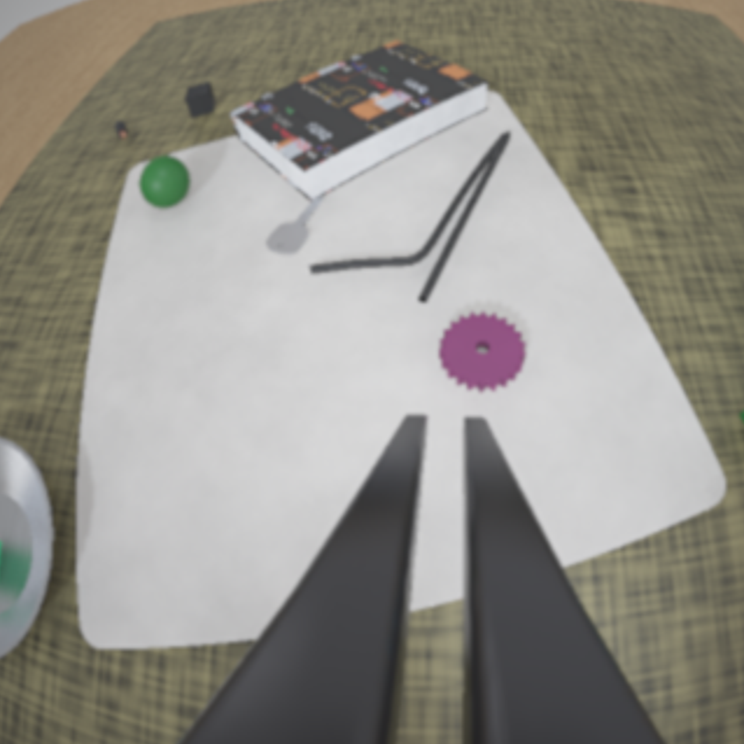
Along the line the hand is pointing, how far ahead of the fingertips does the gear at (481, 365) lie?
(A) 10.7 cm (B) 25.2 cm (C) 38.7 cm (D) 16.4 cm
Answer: D
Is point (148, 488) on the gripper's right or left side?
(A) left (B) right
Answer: A
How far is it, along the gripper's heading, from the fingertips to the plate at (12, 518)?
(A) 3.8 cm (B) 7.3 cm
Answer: B
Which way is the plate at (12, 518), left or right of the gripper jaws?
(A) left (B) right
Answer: A
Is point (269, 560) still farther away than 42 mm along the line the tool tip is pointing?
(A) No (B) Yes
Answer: B
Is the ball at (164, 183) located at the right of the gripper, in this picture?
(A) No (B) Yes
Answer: A
